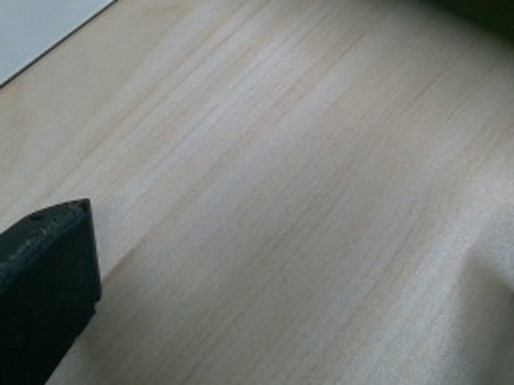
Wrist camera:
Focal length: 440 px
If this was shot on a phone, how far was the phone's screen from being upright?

64 deg.

